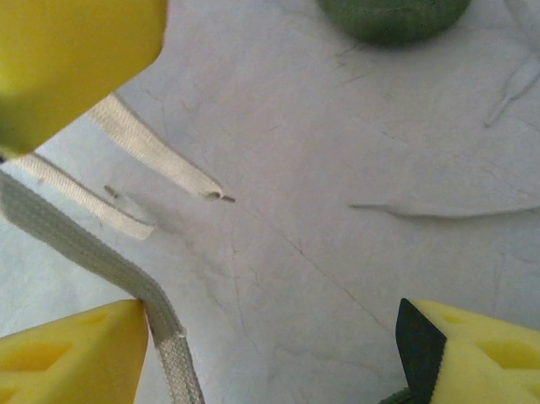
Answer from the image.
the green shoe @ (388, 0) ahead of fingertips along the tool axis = 15.0cm
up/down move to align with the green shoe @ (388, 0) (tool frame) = 7.3cm up
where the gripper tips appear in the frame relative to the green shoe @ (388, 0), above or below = below
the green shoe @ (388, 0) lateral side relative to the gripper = right
